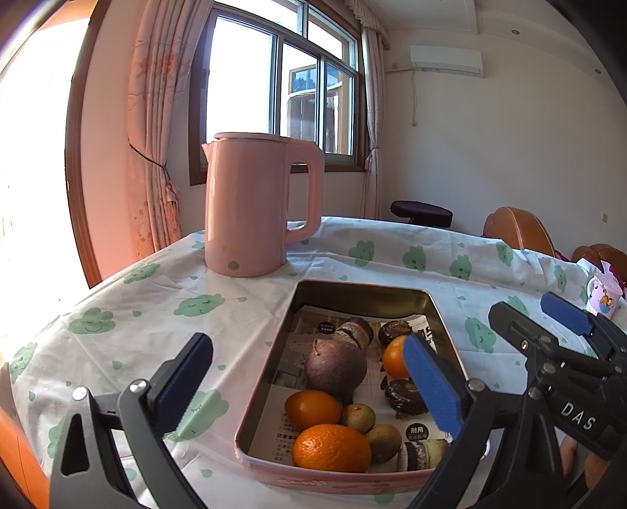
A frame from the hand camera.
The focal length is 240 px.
Input: Next: the dull purple-brown round fruit @ (335, 368) or the counter @ (137, 309), which is closer to the camera?
Output: Looks like the dull purple-brown round fruit.
Input: Can you see whether the point at (293, 303) or the point at (334, 187) is farther from the camera?
Output: The point at (334, 187) is further away.
Input: Camera distance of the point at (318, 346)? No need to be exact.
Output: Estimated at 0.18 m.
Input: Would you say the point at (234, 381) is behind the point at (199, 360), depth-wise, from the camera's view? Answer yes or no.
Output: yes
Input: From where this photo was taken, how far away is the point at (230, 311)? No need to be exact.
Output: Depth: 0.28 m.
